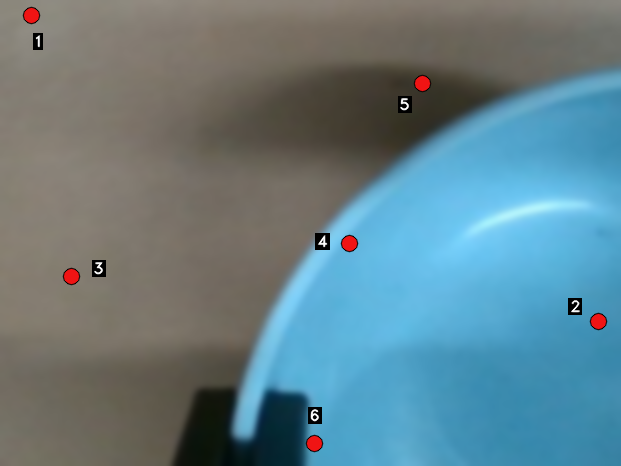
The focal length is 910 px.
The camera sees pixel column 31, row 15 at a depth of 0.177 m.
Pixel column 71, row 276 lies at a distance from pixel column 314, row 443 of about 0.060 m.
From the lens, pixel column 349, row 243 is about 0.166 m away.
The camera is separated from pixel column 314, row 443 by 0.181 m.
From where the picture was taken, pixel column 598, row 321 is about 0.187 m away.
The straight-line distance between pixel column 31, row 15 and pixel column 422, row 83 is 0.080 m.
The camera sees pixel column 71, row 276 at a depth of 0.190 m.
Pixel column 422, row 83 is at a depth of 0.184 m.
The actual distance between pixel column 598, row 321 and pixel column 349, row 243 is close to 0.057 m.
